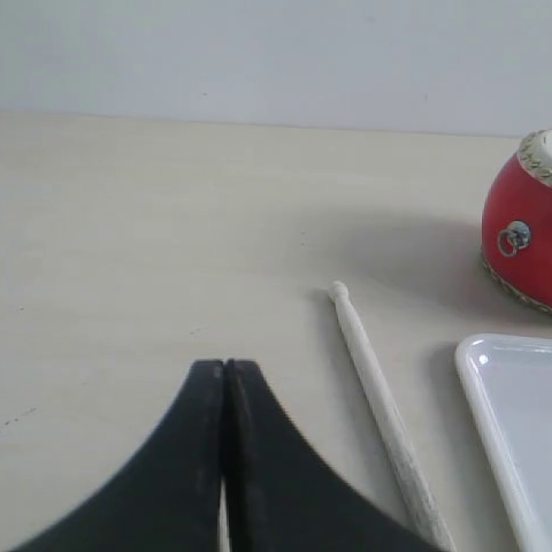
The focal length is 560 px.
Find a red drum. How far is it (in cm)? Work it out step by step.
Pixel: (539, 207)
Edge pixels: (538, 132), (538, 306)
Apparent size = 306 - 132 = 174 px
Physical size ~ 13.0 cm
Distance = focal length * physical size / apparent size = 560 * 13.0 / 174 = 41.8 cm
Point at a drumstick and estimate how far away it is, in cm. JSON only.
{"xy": [419, 500], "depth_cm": 28.8}
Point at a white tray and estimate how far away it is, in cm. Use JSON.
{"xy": [529, 388], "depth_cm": 36.0}
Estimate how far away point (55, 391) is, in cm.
33.9
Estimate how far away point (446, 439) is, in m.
0.325
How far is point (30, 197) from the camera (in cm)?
52.4
